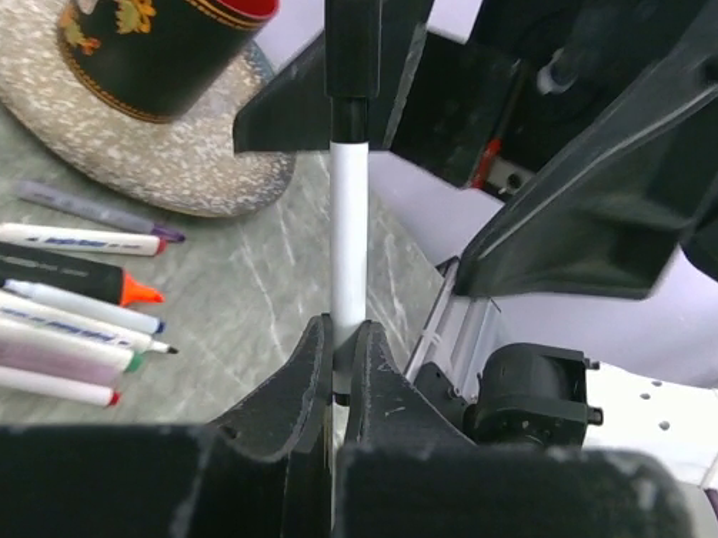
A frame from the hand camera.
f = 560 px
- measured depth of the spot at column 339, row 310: 5.4 in.
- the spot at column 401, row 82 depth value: 8.1 in.
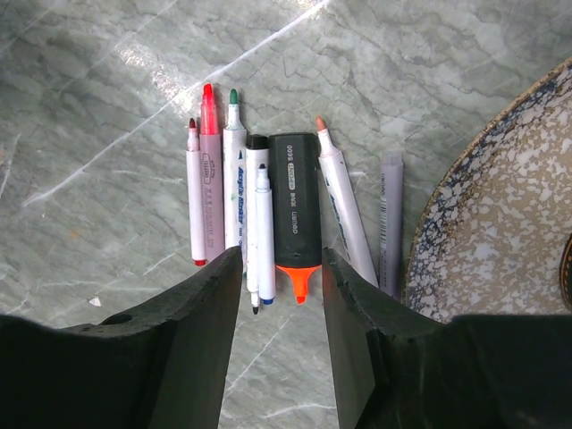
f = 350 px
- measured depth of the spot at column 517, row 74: 6.4 in.
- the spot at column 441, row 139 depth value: 7.0 in.
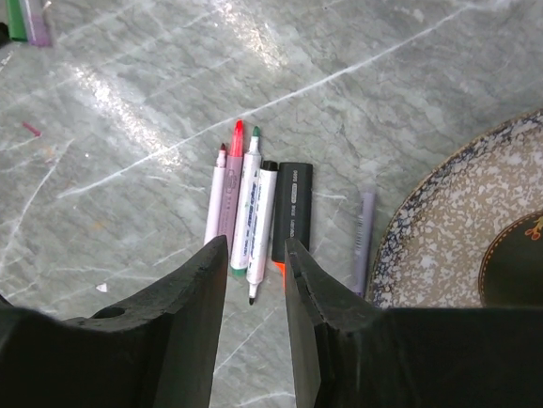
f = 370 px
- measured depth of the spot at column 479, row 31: 9.8 in.
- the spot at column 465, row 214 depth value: 10.3 in.
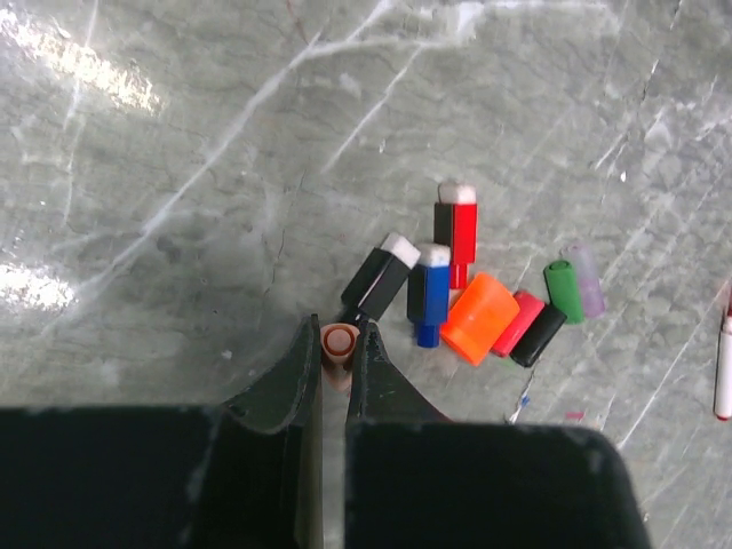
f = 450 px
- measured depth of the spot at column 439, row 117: 6.6 in.
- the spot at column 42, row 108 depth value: 4.4 in.
